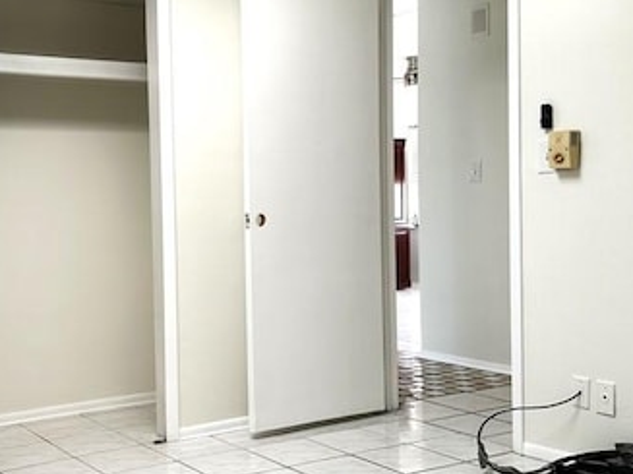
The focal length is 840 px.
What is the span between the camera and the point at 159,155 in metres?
3.73

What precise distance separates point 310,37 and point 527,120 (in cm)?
107

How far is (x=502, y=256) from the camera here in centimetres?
533

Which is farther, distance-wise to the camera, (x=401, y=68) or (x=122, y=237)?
(x=401, y=68)

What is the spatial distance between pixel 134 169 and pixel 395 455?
206 cm

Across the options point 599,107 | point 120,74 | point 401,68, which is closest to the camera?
point 599,107

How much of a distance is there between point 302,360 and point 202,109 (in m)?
1.27

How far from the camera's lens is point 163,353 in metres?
3.77

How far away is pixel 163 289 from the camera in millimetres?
3750

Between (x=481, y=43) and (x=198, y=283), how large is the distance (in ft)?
8.57

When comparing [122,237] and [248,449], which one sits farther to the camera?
[122,237]

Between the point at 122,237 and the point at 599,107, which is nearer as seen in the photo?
the point at 599,107

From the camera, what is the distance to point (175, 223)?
377cm

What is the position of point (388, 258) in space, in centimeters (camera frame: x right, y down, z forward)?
(36, 11, 441)

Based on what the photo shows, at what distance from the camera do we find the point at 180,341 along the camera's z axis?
12.5ft

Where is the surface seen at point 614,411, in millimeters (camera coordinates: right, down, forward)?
(1099, 651, 3338)

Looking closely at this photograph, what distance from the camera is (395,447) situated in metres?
3.76

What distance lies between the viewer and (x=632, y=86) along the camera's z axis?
322cm

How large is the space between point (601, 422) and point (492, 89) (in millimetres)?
2557

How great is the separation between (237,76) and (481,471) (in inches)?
80.3

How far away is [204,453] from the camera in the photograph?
11.8ft

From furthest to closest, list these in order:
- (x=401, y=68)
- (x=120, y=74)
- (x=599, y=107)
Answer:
1. (x=401, y=68)
2. (x=120, y=74)
3. (x=599, y=107)

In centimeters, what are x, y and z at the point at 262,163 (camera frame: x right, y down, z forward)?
(-25, -34, 382)
